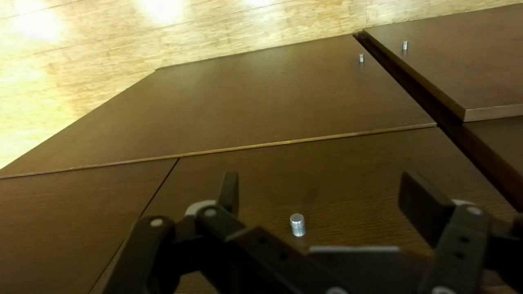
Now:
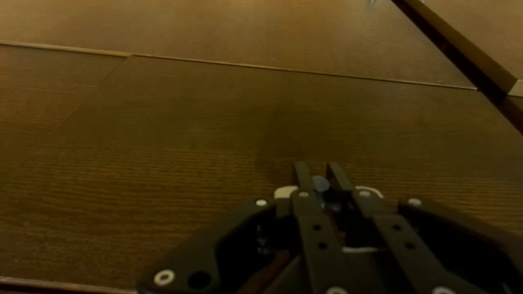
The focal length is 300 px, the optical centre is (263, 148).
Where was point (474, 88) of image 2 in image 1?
[435, 123]
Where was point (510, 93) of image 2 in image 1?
[464, 120]
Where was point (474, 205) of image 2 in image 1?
hidden
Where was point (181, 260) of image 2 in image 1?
on the gripper
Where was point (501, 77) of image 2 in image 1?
[457, 109]
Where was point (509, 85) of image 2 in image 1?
[462, 115]
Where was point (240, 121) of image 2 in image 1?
[254, 185]
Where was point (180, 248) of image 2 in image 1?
on the gripper
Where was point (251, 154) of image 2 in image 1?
[261, 206]
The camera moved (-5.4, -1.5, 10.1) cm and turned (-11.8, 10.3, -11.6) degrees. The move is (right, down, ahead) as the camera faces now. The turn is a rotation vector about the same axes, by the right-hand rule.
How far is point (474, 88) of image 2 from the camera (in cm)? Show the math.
Same point in image 1: (435, 123)
Lens distortion: small
Without the rotation = (435, 123) rotated by (11.8, -10.3, 11.6) degrees = (380, 92)
Parallax in x = 380 - 474 = -94 px
Pixels from centre = 380 - 263 = 117 px
Depth = (focal length × move right - pixels from centre × move ahead) / parallax = (300 × (-5.4) - 117 × 10.1) / (-94) = (-1620 - 1181.7) / (-94) = -2801.7 / (-94) = 29.8 cm
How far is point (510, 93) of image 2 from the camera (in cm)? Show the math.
Same point in image 1: (464, 120)
Lens distortion: small
Without the rotation = (464, 120) rotated by (11.8, -10.3, 11.6) degrees = (405, 95)
Parallax in x = 405 - 510 = -105 px
Pixels from centre = 405 - 263 = 142 px
Depth = (focal length × move right - pixels from centre × move ahead) / parallax = (300 × (-5.4) - 142 × 10.1) / (-105) = (-1620 - 1434.2) / (-105) = -3054.2 / (-105) = 29.1 cm
